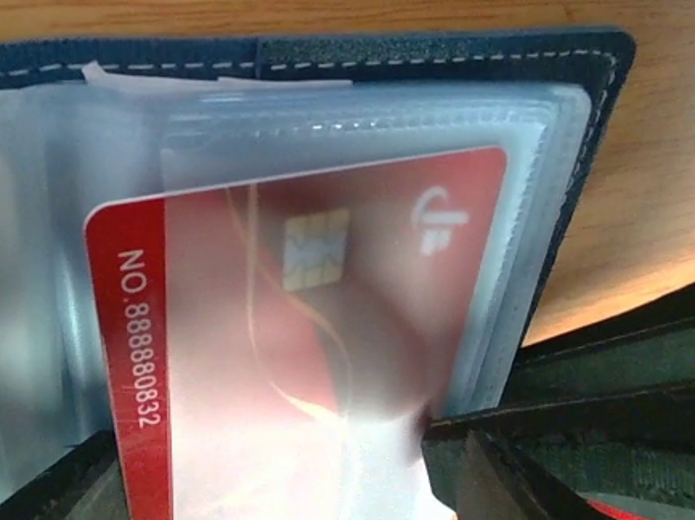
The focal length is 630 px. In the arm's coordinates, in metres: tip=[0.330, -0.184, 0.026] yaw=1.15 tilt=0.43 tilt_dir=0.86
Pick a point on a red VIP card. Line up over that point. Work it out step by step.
Red VIP card: pixel (284, 316)
Where the gripper would land: (292, 453)
Error right in the picture ≈ -0.001 m
Error up in the picture ≈ 0.028 m
Picture right, in the arm's axes = (cos(yaw), sin(yaw)) = (cos(1.15), sin(1.15)) = (0.408, 0.913)
Picture up, in the arm's axes = (-sin(yaw), cos(yaw)) = (-0.913, 0.408)
Move = error right * picture right + error up * picture up = -0.001 * (0.408, 0.913) + 0.028 * (-0.913, 0.408) = (-0.026, 0.011) m
New position = tip + move = (0.330, -0.184) + (-0.026, 0.011) = (0.304, -0.173) m
Length of the move = sqrt((-0.026)^2 + 0.011^2) = 0.028 m
Lined up to begin with (within 0.02 m)? 0.028 >= 0.02, so no
